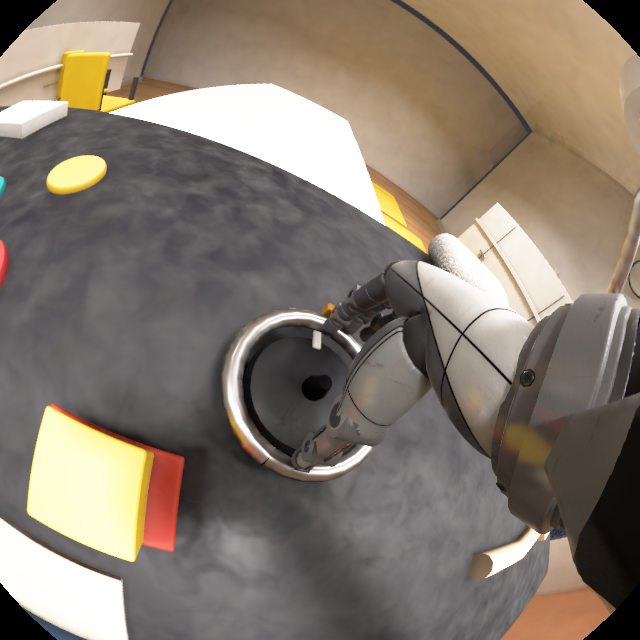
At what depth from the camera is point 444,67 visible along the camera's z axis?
231.0cm

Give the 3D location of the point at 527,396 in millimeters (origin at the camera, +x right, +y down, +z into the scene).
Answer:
(43, 16, 38)

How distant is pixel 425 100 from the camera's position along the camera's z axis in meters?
2.94

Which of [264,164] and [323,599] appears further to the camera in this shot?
[264,164]

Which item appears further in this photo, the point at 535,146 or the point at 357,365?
the point at 535,146

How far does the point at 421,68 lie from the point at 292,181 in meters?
4.86

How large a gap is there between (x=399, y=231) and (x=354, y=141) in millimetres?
1905

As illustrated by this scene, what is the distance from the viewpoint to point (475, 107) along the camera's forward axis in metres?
2.79

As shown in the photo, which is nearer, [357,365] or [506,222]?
[357,365]

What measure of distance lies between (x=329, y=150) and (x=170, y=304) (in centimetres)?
73.6

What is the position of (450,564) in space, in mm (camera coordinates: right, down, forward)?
(160, 300, 169)

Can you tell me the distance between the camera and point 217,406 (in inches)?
6.58

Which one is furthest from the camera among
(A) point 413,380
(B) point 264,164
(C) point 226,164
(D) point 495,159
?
(D) point 495,159

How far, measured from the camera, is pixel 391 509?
0.19m

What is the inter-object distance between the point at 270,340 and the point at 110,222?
216 millimetres

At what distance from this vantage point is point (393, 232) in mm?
526

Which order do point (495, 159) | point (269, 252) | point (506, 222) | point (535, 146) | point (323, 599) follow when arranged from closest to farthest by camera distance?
1. point (323, 599)
2. point (269, 252)
3. point (506, 222)
4. point (535, 146)
5. point (495, 159)

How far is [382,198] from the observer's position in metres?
3.07

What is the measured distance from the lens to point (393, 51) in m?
2.26

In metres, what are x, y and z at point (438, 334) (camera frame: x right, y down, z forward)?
(0.036, 0.004, 0.071)

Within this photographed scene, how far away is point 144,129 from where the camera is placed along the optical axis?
0.28 meters

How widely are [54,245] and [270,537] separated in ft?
1.05

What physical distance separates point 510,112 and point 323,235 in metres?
5.86
